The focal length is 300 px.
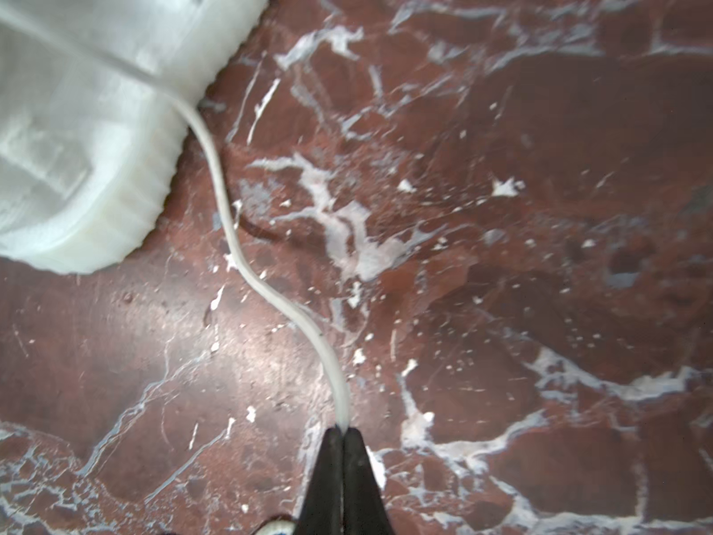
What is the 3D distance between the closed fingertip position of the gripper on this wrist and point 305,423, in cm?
8.3

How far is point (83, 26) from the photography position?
9.7cm

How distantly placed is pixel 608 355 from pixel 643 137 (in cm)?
10.6

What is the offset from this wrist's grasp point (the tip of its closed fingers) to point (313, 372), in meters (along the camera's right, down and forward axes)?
(-0.017, 0.003, 0.071)

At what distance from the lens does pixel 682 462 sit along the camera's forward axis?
18.1cm

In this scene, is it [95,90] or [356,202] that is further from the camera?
[356,202]

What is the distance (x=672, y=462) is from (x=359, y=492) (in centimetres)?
21.8

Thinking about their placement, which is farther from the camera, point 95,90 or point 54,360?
point 54,360

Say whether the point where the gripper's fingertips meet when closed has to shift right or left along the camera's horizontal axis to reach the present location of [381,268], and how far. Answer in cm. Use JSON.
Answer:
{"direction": "right", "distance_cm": 1.9}

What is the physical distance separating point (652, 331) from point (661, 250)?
0.132ft

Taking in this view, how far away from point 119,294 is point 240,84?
12.0 cm

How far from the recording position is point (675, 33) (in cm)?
15.3

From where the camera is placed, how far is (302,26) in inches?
5.65

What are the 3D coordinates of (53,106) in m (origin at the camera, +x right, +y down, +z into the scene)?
(-0.101, -0.050, 0.095)

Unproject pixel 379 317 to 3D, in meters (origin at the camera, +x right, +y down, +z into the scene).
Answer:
(0.012, 0.025, 0.163)

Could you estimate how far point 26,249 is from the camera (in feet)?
0.356

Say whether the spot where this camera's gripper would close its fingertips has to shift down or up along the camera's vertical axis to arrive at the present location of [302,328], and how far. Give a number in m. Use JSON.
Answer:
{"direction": "up", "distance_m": 0.020}

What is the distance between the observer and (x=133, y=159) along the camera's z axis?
0.386 ft

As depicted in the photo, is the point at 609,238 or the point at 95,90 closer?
the point at 95,90

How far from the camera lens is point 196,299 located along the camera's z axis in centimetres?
15.6

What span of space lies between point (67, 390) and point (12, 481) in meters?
0.066

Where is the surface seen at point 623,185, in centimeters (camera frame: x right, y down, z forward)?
(13.4, -3.9, 16.1)

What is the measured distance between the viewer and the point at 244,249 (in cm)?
15.5

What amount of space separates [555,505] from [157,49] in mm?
291

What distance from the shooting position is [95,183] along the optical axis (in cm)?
11.2
